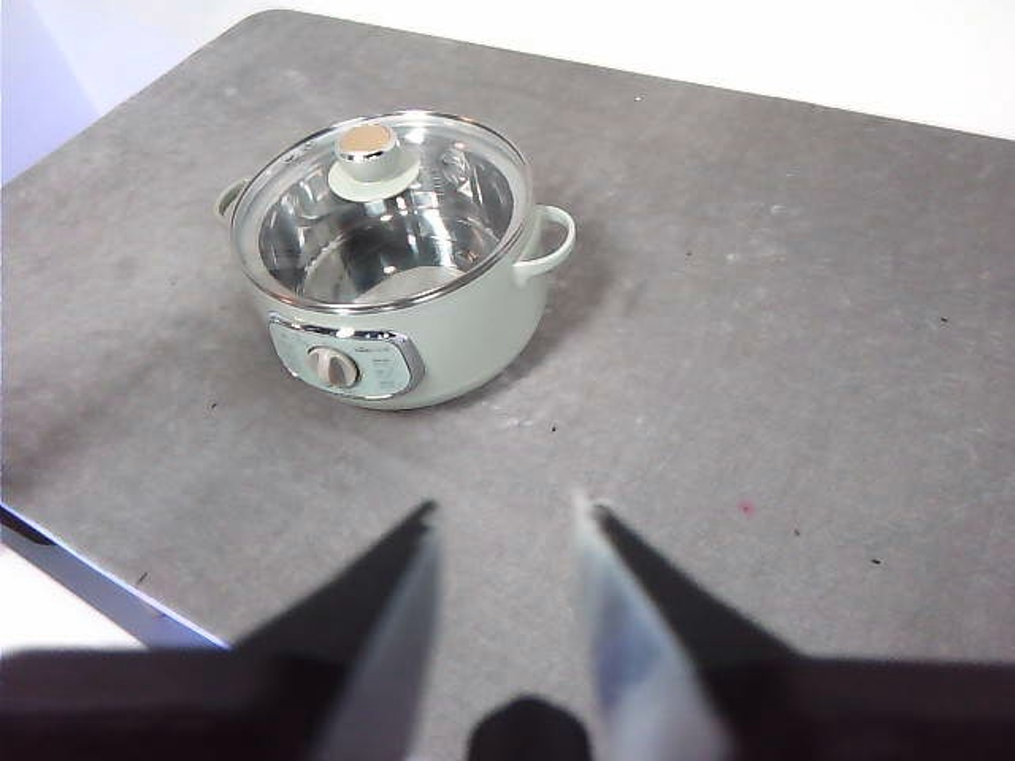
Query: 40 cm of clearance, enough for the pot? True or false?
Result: true
